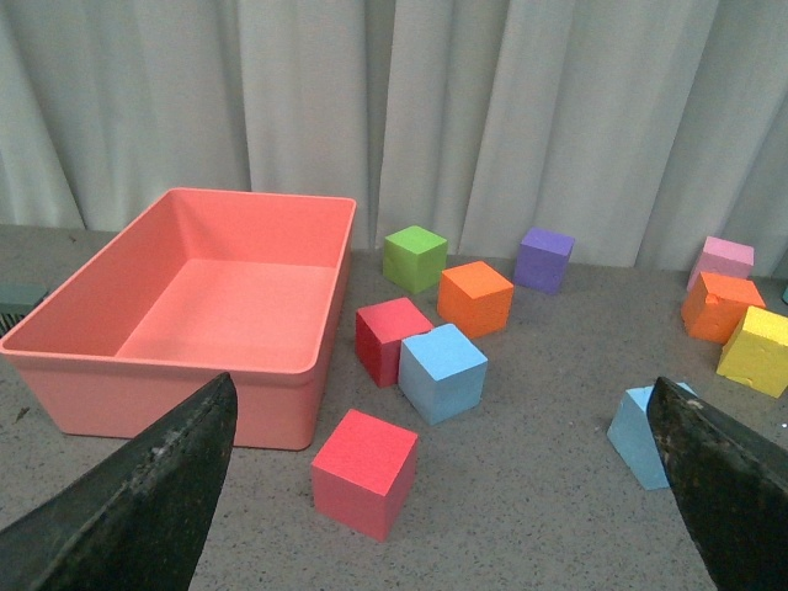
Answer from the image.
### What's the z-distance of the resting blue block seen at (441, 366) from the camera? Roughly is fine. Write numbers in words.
Four hundred thirty millimetres

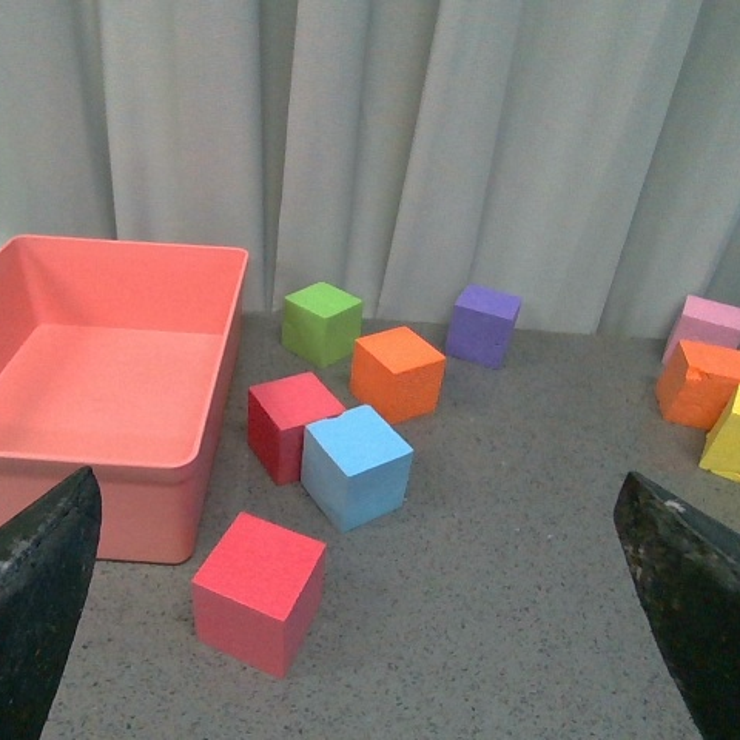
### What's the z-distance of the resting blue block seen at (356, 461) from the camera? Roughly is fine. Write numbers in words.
Four hundred twenty-seven millimetres

